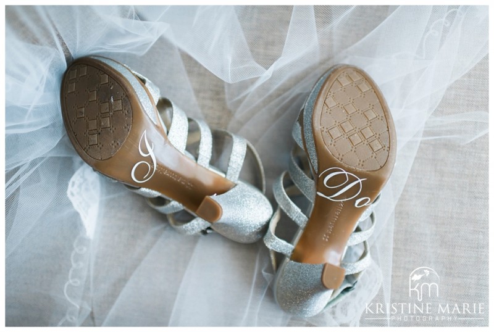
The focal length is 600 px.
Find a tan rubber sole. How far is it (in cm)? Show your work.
Position in the image: (344, 165)
Opposite edges: (324, 283), (361, 70)
Size in pixels = √((361 − 324)² + (283 − 70)²) = 216 px
Real size ≈ 18.7 cm
Distance from the camera = focal length × real size ÷ size in pixels = 600 × 18.7 ÷ 216 = 51.9 cm
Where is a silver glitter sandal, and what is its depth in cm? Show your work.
Position in the image: (330, 190)
Opposite edges: (302, 315), (358, 68)
Size in pixels = √((358 − 302)² + (315 − 68)²) = 253 px
Real size ≈ 22.1 cm
Distance from the camera = focal length × real size ÷ size in pixels = 600 × 22.1 ÷ 253 = 52.4 cm
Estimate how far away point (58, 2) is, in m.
0.50
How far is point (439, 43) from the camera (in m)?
0.54
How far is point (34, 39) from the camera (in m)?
0.49
